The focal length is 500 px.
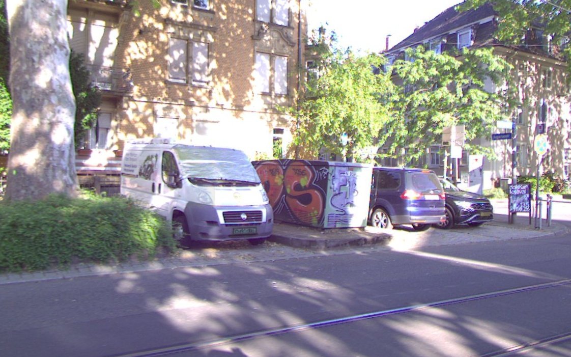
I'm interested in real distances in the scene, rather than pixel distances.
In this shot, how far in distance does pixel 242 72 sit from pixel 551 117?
28.2 metres

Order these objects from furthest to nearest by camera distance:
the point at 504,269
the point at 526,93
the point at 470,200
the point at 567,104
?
the point at 567,104 → the point at 526,93 → the point at 470,200 → the point at 504,269

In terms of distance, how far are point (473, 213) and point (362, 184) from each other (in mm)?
4989

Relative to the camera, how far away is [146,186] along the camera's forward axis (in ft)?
37.5

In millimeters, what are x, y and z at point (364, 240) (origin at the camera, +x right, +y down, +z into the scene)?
(1722, 1328, 11341)

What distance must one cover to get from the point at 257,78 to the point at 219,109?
2.90 m

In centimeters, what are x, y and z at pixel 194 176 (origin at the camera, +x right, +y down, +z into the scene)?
(-189, -4, 1024)

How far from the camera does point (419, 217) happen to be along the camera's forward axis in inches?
528

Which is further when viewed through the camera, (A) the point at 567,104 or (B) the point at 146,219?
(A) the point at 567,104

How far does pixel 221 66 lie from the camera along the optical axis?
80.0 ft

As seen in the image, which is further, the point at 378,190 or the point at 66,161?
the point at 378,190

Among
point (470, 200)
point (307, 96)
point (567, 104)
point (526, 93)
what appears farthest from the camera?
point (567, 104)

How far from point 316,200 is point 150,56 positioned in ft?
45.7

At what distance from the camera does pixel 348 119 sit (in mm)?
23740

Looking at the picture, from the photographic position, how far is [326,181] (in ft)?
37.8

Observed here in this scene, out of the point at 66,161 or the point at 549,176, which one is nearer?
the point at 66,161

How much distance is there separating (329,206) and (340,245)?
1.08 metres

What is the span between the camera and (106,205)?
8482mm

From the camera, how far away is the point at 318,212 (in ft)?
38.2

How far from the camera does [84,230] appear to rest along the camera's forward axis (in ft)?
26.4

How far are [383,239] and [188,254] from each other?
4.88 metres

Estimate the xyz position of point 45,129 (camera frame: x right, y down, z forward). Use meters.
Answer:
(-4.47, -0.88, 9.00)

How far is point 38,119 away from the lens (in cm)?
894
